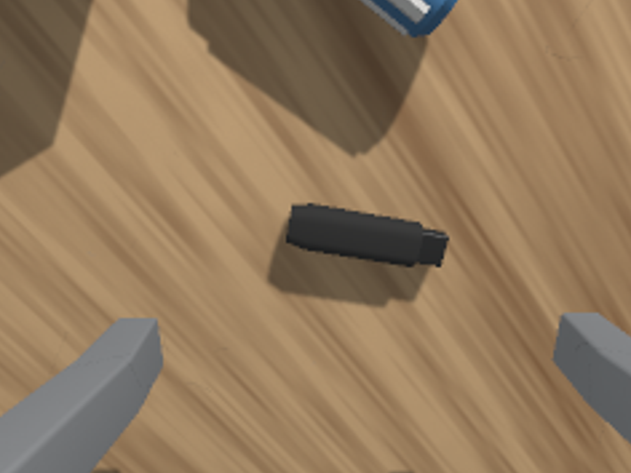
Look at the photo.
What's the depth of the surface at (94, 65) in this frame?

The surface at (94, 65) lies at roughly 14 cm from the camera.

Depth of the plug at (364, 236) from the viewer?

The camera depth at the plug at (364, 236) is 14 cm.

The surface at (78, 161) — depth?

The z-distance from the camera to the surface at (78, 161) is 14 cm.

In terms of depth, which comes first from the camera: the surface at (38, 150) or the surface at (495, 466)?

Between the surface at (38, 150) and the surface at (495, 466), the one that comes first in depth is the surface at (38, 150).

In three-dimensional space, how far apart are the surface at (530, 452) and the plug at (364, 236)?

A string stretched from the surface at (530, 452) to the plug at (364, 236) would measure 12 cm.

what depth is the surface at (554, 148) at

In camera coordinates, the surface at (554, 148) has a depth of 14 cm.

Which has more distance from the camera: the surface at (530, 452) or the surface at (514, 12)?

Depth comparison of the surface at (514, 12) and the surface at (530, 452): the farther is the surface at (530, 452).

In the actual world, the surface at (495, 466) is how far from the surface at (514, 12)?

The surface at (495, 466) and the surface at (514, 12) are 16 cm apart.

